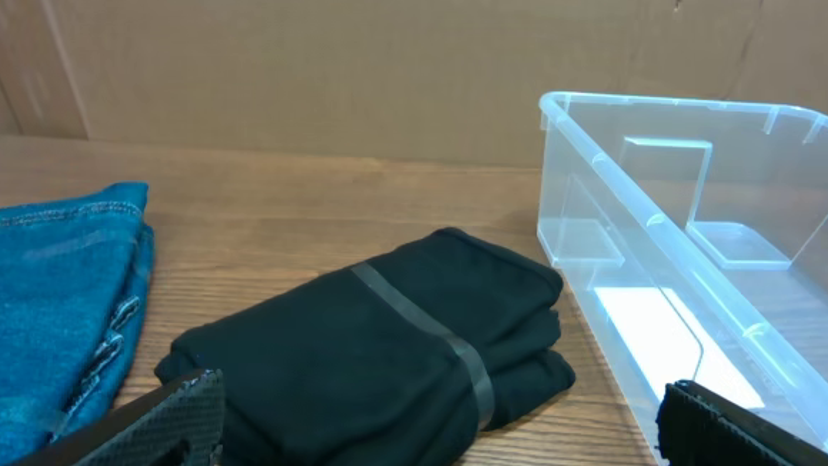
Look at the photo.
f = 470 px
Laterally, the blue fabric at (x=70, y=245) lies away from the gripper tips by 10 inches left.
The along-axis distance from the fingertips to the blue fabric at (x=70, y=245) works out to 9 inches.
